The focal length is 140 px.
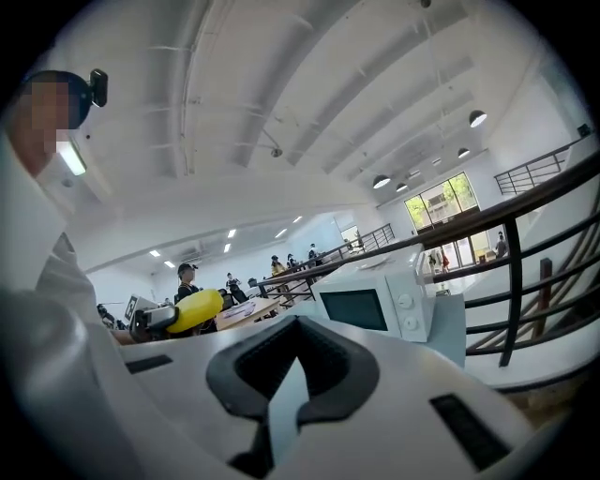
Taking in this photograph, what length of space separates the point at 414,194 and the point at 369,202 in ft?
6.86

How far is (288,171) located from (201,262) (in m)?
5.15

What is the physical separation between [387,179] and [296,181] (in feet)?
8.02

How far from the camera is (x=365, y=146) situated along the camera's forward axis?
3626mm

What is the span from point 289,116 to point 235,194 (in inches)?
75.39

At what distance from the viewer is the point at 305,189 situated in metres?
3.81

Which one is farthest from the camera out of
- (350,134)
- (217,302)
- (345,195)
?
(345,195)

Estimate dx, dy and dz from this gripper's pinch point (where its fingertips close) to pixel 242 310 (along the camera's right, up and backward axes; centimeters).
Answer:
(-76.9, -85.0, -166.6)

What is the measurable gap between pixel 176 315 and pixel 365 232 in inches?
219.30

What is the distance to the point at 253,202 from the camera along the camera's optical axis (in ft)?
9.59

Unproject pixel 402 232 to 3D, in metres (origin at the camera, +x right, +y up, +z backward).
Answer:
(4.623, 0.575, -5.516)

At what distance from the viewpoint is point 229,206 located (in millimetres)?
2633

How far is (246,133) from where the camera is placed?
2.18 meters

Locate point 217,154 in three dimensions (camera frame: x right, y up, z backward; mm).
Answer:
(-1605, 1777, -2279)

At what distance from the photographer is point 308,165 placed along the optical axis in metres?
3.98

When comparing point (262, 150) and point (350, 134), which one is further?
point (350, 134)

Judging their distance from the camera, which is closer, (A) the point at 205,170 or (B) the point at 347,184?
(A) the point at 205,170

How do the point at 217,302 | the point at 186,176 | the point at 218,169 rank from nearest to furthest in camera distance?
the point at 217,302
the point at 186,176
the point at 218,169

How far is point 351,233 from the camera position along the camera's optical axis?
5275 mm

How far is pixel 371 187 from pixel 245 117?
5893 mm

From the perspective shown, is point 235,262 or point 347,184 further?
point 235,262

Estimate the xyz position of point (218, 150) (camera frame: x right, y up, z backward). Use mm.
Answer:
(-1544, 1823, -2231)

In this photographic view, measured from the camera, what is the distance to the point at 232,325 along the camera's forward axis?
1324 millimetres

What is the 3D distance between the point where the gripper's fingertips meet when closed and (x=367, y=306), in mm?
412

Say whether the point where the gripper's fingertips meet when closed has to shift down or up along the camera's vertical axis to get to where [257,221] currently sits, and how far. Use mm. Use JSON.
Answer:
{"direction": "up", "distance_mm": 545}

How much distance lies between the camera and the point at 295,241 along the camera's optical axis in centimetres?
623.4

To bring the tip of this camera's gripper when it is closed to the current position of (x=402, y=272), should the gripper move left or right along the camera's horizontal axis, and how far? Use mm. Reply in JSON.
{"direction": "right", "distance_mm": 270}
